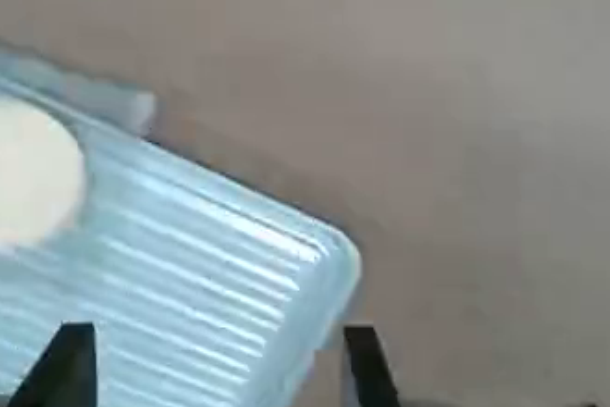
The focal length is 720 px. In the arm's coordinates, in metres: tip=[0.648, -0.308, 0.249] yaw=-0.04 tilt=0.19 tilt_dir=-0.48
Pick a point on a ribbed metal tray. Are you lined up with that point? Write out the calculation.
Ribbed metal tray: at (211, 287)
Going straight down, the gripper lands at: (172, 122)
Offset right in the image ≈ 0.020 m
Offset up in the image ≈ -0.099 m
Image right, in the arm's axes = (cos(yaw), sin(yaw)) = (cos(-0.04), sin(-0.04)) = (0.999, -0.040)
Image up, in the arm's axes = (-sin(yaw), cos(yaw)) = (0.040, 0.999)
Move = offset right × image right + offset up × image up = 0.020 × (0.999, -0.040) + (-0.099) × (0.040, 0.999) = (0.016, -0.100) m
Goal = tip + move = (0.648, -0.308) + (0.016, -0.100) = (0.664, -0.408) m
Distance to move = √(0.016² + (-0.100)²) = 0.101 m
Lined up (within 0.02 m)? 0.101 ≥ 0.02, so no
